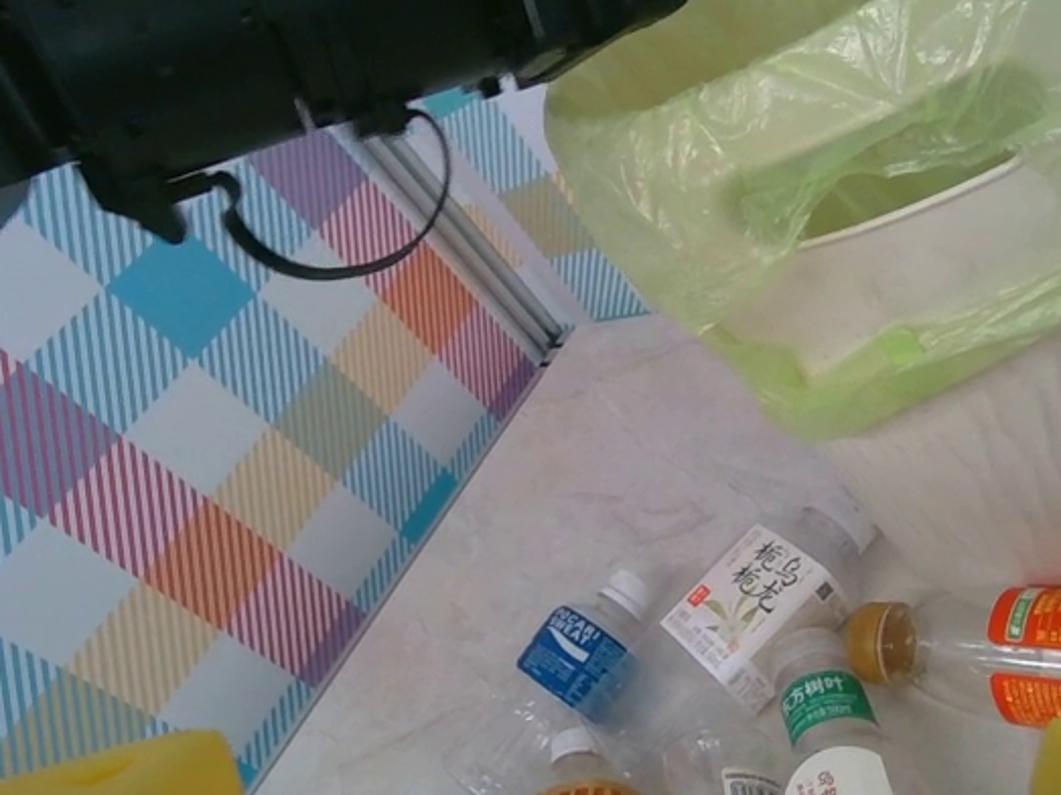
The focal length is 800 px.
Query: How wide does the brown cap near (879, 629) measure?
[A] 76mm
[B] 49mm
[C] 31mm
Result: C
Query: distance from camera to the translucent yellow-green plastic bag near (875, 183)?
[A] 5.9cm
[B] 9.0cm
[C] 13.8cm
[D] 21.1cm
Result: D
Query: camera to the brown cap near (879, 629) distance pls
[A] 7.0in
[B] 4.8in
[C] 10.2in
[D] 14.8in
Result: D
